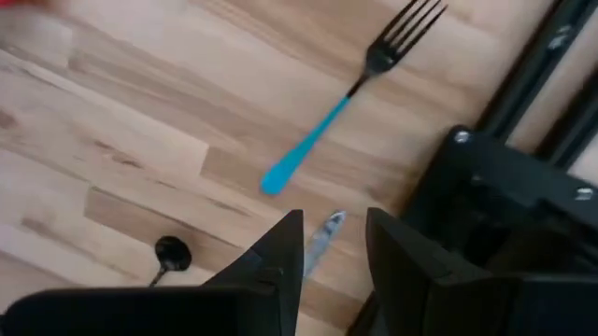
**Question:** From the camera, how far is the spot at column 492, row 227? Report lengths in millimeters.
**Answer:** 191 mm

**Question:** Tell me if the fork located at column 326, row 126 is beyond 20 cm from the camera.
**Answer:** yes

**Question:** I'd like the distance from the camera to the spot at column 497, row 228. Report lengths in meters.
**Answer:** 0.187 m

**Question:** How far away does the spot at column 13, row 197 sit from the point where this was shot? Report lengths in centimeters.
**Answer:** 31.7 cm

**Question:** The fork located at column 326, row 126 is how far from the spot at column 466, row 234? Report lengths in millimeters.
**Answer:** 134 mm

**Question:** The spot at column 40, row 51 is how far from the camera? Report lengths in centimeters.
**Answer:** 26.8 cm

